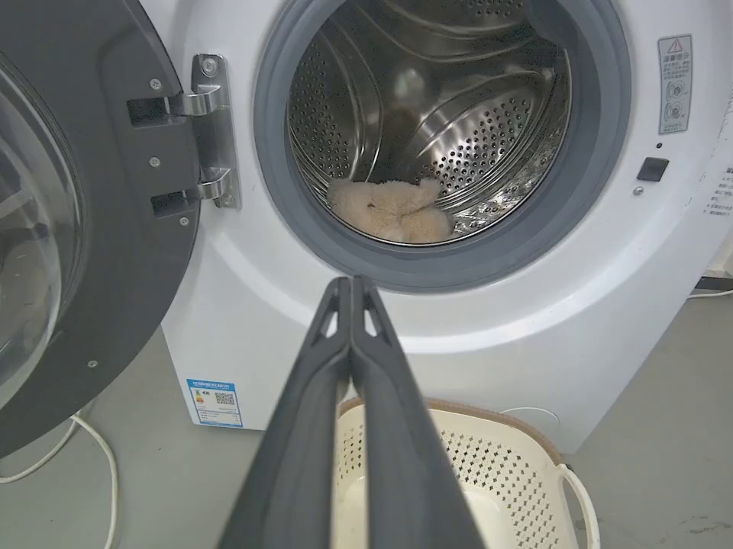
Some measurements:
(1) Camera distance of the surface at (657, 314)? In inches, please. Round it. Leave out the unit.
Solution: 17
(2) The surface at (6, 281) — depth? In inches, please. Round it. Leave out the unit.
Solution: 8
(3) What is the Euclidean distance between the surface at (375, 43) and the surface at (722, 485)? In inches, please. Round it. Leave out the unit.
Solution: 37
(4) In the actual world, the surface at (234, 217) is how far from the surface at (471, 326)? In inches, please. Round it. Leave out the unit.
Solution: 12
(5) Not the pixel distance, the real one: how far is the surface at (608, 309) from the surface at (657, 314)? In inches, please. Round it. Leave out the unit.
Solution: 2
